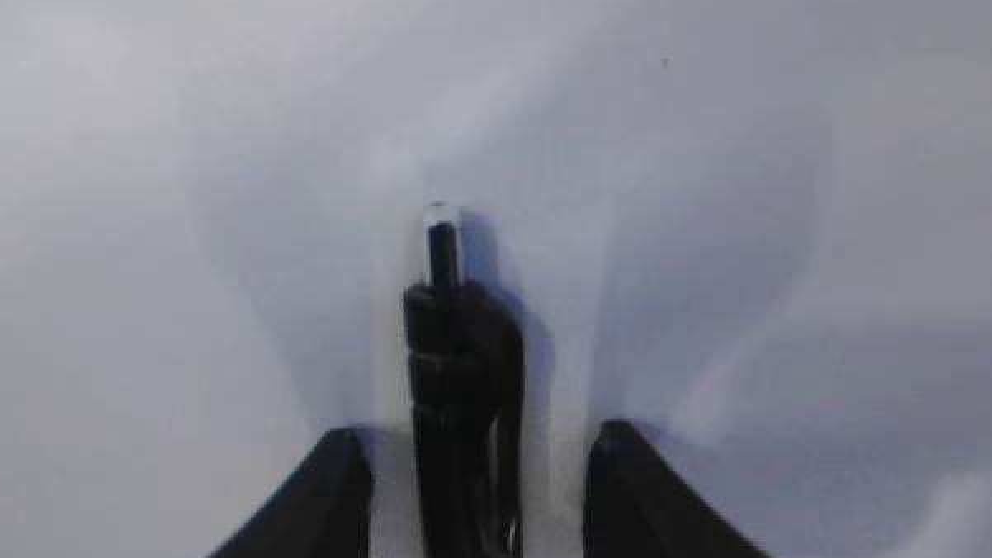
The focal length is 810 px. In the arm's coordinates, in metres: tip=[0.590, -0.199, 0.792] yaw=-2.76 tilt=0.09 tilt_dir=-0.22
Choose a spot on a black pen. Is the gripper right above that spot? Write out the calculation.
Black pen: pixel (466, 344)
Where the gripper would land: (471, 450)
Error right in the image ≈ 0.000 m
Error up in the image ≈ 0.021 m
Image right, in the arm's axes = (cos(yaw), sin(yaw)) = (cos(-2.76), sin(-2.76)) = (-0.928, -0.372)
Image up, in the arm's axes = (-sin(yaw), cos(yaw)) = (0.372, -0.928)
Move = error right × image right + error up × image up = 0.000 × (-0.928, -0.372) + 0.021 × (0.372, -0.928) = (0.008, -0.019) m
Goal = tip + move = (0.590, -0.199) + (0.008, -0.019) = (0.598, -0.218) m
Distance to move = √(0.008² + (-0.019)²) = 0.021 m
Lined up (within 0.02 m)? 0.021 ≥ 0.02, so no
